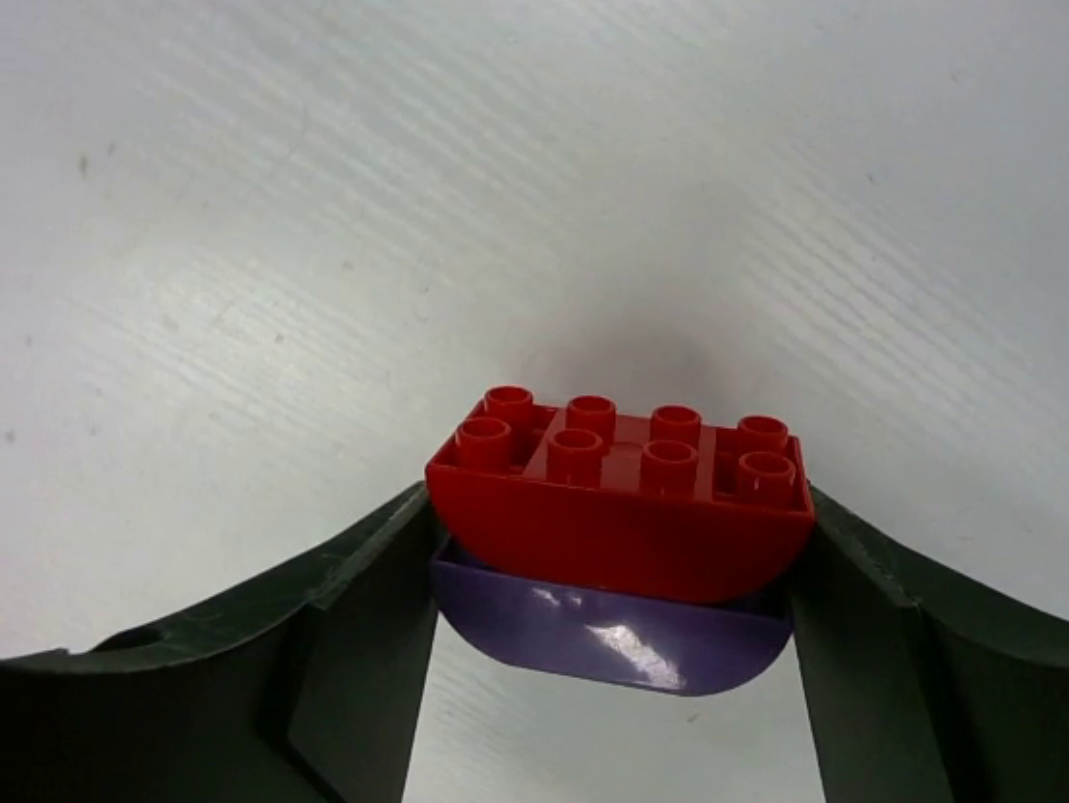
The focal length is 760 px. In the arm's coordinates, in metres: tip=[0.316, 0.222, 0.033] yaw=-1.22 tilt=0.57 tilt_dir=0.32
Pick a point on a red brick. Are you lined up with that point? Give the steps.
Red brick: at (614, 493)
Going straight down, the gripper lands at: (611, 498)
Offset right in the picture ~ 0.001 m
Offset up in the picture ~ 0.017 m
Picture right, in the arm's axes = (cos(yaw), sin(yaw)) = (cos(-1.22), sin(-1.22)) = (0.344, -0.939)
Picture up, in the arm's axes = (-sin(yaw), cos(yaw)) = (0.939, 0.344)
Move = offset right * picture right + offset up * picture up = 0.001 * (0.344, -0.939) + 0.017 * (0.939, 0.344) = (0.016, 0.005) m
Target = tip + move = (0.316, 0.222) + (0.016, 0.005) = (0.332, 0.227) m
Distance to move = sqrt(0.016**2 + 0.005**2) = 0.017 m
Lined up (within 0.02 m)? 0.017 < 0.02, so yes
